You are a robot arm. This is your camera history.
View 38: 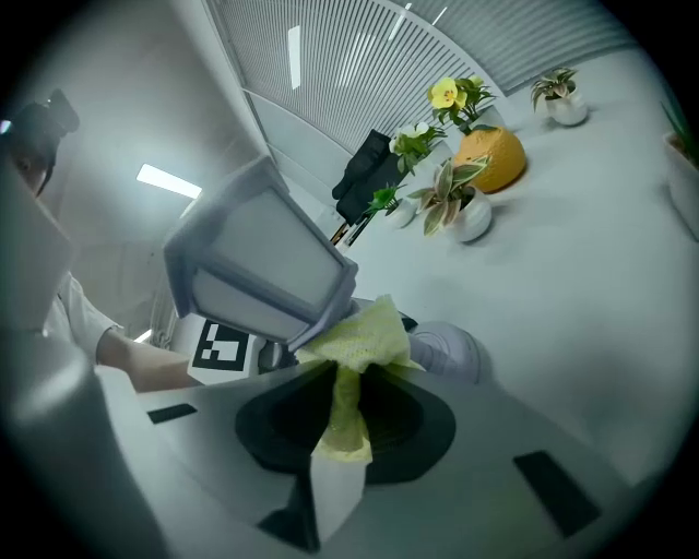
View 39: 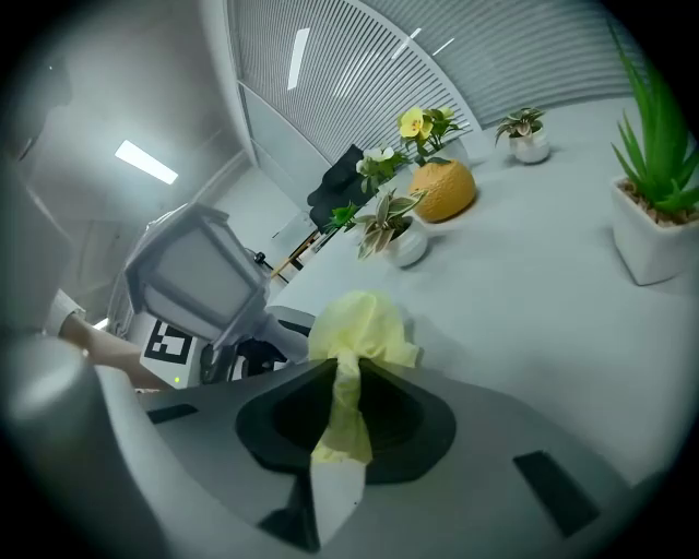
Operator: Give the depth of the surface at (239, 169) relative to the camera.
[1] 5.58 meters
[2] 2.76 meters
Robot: 2
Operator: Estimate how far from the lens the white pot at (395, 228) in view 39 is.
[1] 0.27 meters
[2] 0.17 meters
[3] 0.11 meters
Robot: 2
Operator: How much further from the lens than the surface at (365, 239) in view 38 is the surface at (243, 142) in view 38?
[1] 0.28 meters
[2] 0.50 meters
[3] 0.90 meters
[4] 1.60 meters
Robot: 4
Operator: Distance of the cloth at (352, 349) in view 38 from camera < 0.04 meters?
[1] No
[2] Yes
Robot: 1
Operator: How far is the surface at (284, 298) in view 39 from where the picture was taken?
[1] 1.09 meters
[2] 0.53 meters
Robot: 2
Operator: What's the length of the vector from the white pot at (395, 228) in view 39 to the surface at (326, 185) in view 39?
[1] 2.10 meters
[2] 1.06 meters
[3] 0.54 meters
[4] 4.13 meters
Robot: 2
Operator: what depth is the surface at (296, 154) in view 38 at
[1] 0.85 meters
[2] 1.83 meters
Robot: 2
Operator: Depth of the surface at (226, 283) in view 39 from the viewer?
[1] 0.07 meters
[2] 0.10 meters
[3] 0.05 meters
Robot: 1
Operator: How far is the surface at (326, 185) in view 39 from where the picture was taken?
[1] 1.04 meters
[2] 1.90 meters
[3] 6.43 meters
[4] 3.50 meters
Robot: 1
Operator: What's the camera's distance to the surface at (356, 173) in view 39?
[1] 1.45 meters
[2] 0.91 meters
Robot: 2
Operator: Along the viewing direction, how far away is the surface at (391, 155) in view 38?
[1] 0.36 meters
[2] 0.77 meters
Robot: 2
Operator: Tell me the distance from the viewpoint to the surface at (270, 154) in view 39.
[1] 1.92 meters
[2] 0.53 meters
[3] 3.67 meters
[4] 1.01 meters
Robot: 1
